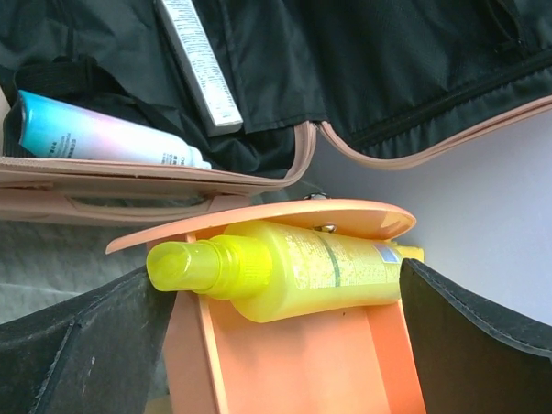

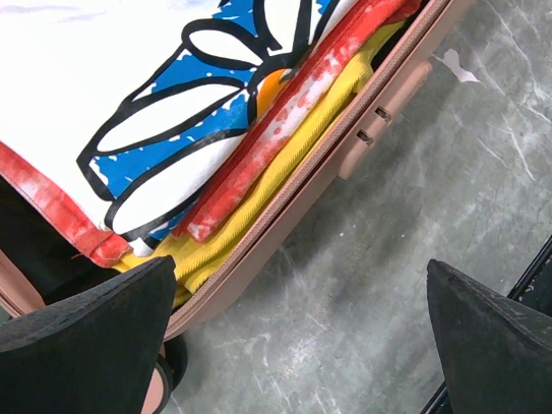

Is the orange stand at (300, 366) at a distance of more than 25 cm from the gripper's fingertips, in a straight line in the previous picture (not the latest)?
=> No
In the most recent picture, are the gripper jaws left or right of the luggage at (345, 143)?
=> Left
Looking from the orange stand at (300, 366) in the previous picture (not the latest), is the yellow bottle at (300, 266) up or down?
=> Up
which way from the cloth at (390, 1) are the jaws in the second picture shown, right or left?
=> Left
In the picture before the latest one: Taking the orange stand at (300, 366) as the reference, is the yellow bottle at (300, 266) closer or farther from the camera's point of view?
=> Closer
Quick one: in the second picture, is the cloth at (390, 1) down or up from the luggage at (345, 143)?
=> Up
